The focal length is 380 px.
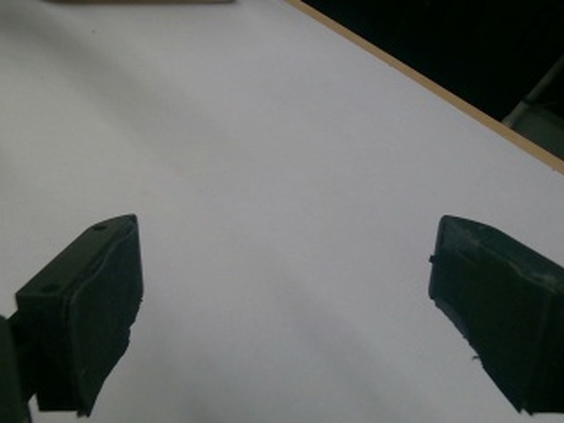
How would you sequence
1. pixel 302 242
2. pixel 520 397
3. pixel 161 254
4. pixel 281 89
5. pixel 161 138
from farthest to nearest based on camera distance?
1. pixel 281 89
2. pixel 161 138
3. pixel 302 242
4. pixel 161 254
5. pixel 520 397

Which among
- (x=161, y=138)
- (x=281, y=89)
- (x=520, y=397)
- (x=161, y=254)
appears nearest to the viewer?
(x=520, y=397)

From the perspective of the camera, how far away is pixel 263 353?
0.159 meters

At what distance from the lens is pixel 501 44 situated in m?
1.513

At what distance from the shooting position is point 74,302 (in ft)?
0.197

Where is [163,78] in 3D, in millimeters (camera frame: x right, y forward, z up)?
(-90, 284, 101)

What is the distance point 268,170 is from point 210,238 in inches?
2.87

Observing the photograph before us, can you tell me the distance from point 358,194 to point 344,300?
8.8 centimetres

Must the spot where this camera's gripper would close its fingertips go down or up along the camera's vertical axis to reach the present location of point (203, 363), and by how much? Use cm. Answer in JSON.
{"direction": "down", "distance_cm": 5.3}

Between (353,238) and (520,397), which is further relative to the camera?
(353,238)

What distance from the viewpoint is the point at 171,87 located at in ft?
0.915

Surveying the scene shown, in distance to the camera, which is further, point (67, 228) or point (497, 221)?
point (497, 221)

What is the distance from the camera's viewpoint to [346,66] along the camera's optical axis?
0.416 m

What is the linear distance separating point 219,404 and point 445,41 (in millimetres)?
1830

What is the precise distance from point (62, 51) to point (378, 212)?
0.822ft

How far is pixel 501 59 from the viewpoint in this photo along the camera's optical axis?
152.5 centimetres

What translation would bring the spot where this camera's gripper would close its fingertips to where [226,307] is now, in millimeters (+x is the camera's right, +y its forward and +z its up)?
(-25, 56, -36)

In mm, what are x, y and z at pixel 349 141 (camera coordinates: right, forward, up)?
(52, 304, 54)

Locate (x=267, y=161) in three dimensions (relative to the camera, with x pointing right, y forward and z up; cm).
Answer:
(-1.0, 25.3, 3.3)

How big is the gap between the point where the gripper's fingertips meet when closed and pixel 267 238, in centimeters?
9.3

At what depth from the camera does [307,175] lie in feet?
0.839

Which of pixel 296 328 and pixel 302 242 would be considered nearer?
pixel 296 328

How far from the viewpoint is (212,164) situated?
9.14 inches

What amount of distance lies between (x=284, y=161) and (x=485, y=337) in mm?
194

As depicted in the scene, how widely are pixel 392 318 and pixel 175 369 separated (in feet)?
0.357

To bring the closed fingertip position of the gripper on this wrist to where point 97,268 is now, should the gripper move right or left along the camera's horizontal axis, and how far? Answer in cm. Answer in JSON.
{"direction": "left", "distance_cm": 3.5}

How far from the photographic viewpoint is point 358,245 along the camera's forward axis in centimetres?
22.5
